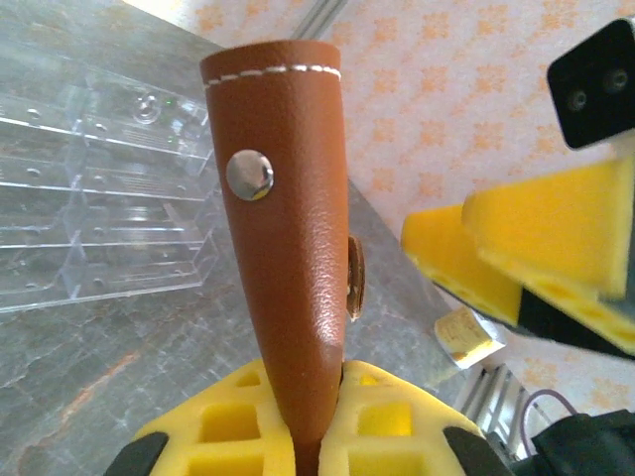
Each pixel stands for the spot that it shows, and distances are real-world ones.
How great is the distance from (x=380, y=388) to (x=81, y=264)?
0.243 m

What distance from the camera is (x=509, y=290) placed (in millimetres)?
162

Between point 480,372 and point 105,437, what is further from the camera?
point 480,372

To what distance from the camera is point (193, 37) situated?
667mm

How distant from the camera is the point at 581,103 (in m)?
0.164

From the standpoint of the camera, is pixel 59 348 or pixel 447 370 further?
pixel 447 370

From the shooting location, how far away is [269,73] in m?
0.048

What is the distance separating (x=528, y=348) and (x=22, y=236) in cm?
69.1

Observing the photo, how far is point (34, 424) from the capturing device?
18.4cm

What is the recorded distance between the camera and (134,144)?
260mm

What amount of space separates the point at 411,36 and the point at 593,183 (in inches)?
28.29

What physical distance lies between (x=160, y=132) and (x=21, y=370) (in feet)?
0.554

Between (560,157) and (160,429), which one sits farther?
(560,157)

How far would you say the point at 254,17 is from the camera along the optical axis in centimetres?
72.2

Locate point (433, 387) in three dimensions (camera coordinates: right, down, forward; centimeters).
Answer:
(14.1, 17.4, 45.4)

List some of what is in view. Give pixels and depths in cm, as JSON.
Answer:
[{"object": "card holder", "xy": [288, 268], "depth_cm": 5.4}]

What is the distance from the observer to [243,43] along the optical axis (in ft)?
2.484

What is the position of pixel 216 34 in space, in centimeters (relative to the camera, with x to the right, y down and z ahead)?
(-17.5, -37.3, 70.5)
